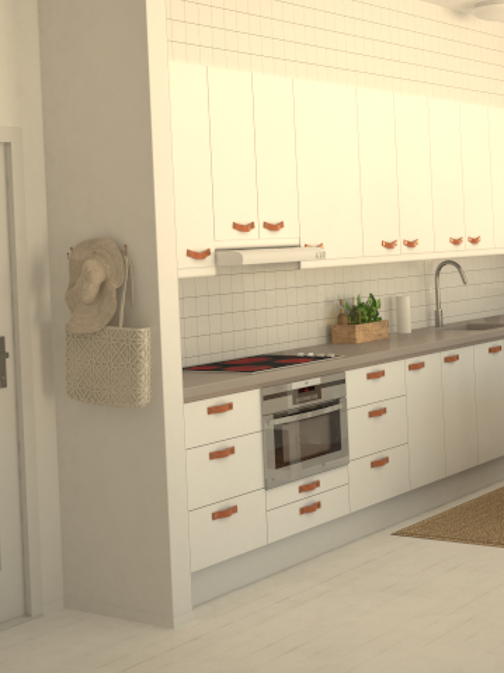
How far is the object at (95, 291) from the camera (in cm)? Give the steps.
Edge pixels: (98, 237), (90, 333)
True size ~ 39.1 cm
Apparent size = sqrt((98 - 90)**2 + (333 - 237)**2) = 96 px
Focal length ~ 1240 px
Depth = focal length * true size / apparent size = 1240 * 39.1 / 96 = 505.0 cm
